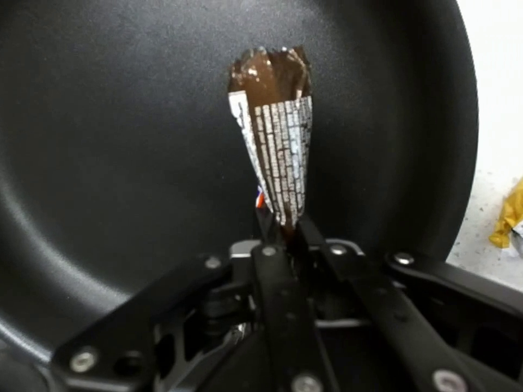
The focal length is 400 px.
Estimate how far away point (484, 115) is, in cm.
20.2
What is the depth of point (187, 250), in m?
0.25
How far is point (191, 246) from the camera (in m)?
0.25
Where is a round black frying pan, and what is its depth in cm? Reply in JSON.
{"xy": [117, 142], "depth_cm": 23.9}
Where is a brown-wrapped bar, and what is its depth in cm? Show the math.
Location: (280, 138)
Endpoints: (270, 51), (270, 210)
Span in the image = 210 − 51 = 159 px
Real span ≈ 5.7 cm
Depth = focal length × real span ÷ span in the image = 400 × 5.7 ÷ 159 = 14.3 cm
